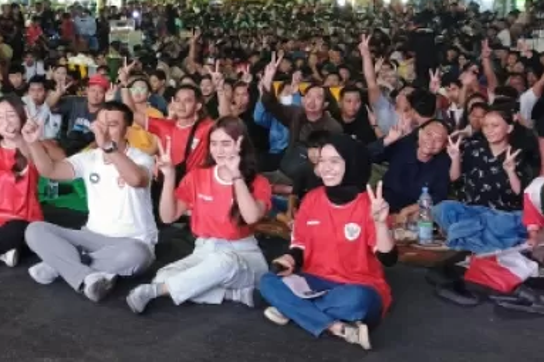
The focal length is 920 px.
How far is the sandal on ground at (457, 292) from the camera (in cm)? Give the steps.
Edges: (435, 285), (480, 302)
Real span ≈ 31.4 cm
Span in pixels = sqrt((480 - 435)^2 + (302 - 285)^2) = 48 px
Distance from the camera = focal length * real span / span in pixels = 920 * 31.4 / 48 = 601.8 cm
